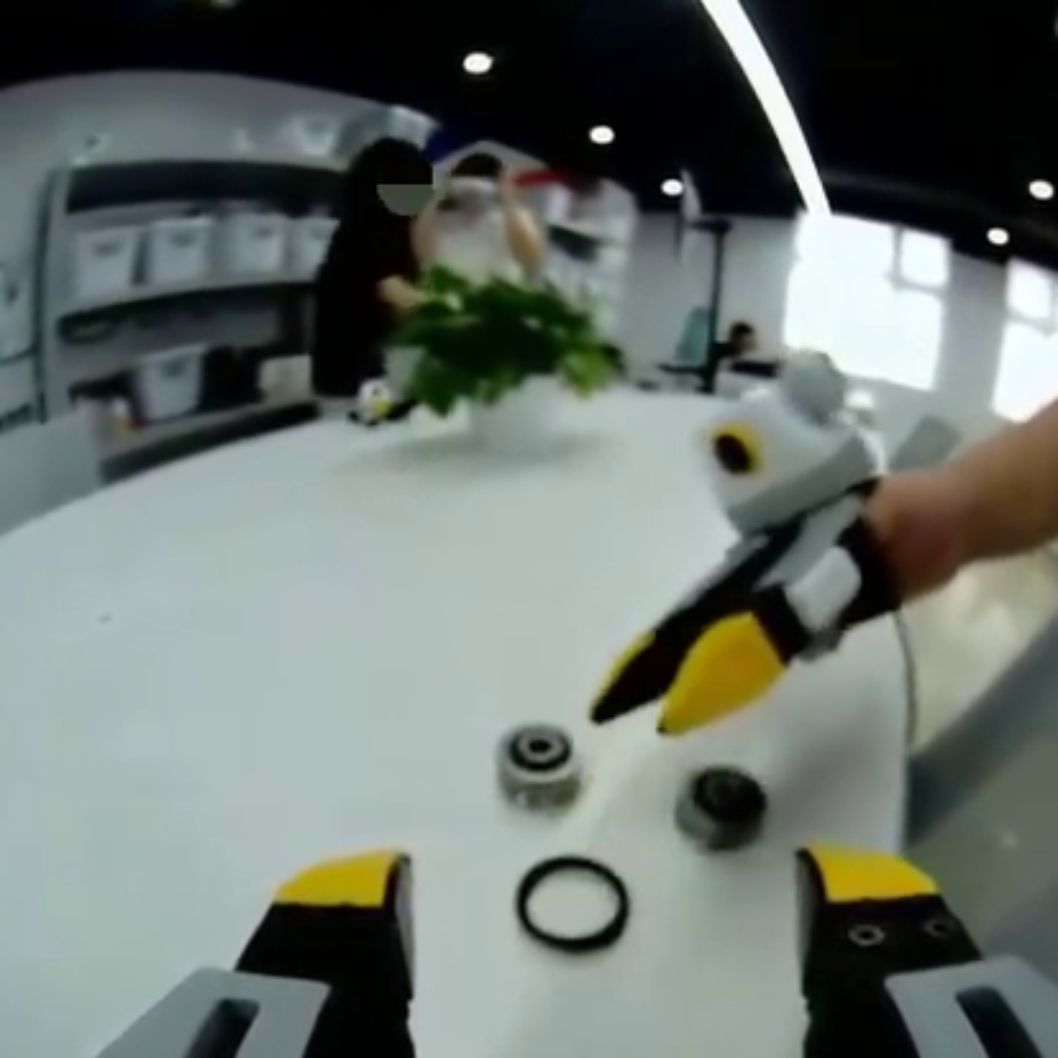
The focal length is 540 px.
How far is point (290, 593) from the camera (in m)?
0.406
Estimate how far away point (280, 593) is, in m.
0.405
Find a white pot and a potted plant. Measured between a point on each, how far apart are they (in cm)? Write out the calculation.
White pot: at (518, 423), depth ≈ 80.6 cm
Potted plant: at (503, 347), depth ≈ 71.5 cm
Gap across the image ≈ 9.2 cm
Depth gap = 80.6 - 71.5 = 9.1 cm
Distance = √(gap across the image² + depth gap²) = √(9.2² + 9.1²) = 12.9 cm
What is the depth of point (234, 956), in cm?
14.8
